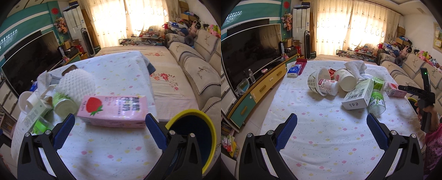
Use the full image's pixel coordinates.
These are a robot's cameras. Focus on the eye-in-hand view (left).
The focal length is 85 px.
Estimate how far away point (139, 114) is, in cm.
12.2
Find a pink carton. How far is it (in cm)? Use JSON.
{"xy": [114, 110], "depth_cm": 13.5}
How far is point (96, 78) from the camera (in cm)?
27.1
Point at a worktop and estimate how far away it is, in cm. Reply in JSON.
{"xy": [110, 152], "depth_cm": 12.0}
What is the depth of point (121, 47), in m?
2.059
